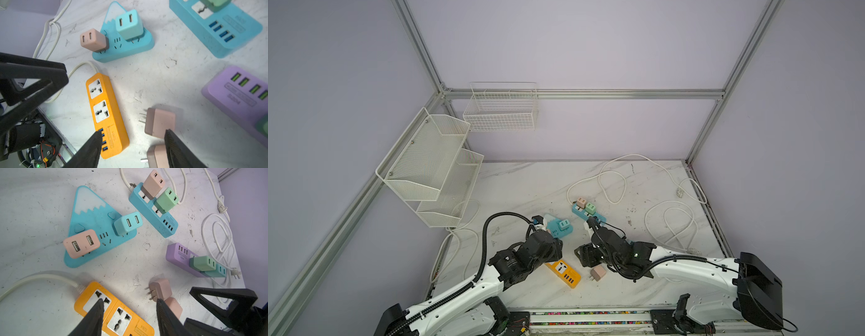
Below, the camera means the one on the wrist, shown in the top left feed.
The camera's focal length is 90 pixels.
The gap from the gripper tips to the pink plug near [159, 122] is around 0.074 m.
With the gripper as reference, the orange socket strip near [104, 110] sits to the left.
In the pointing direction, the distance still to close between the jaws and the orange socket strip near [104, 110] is 0.085 m.
